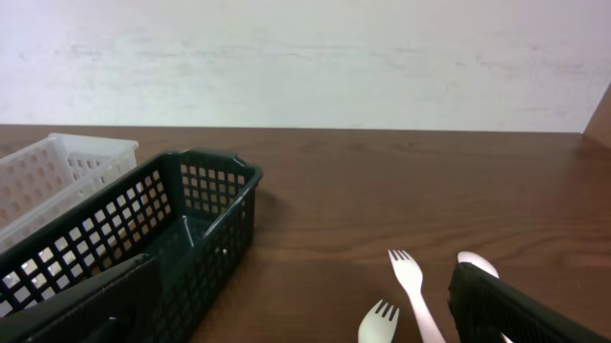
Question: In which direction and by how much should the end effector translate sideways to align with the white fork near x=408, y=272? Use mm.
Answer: Right by 103 mm

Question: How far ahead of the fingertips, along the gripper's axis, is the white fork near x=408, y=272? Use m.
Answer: 0.166 m

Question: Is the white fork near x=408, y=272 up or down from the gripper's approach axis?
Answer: Down

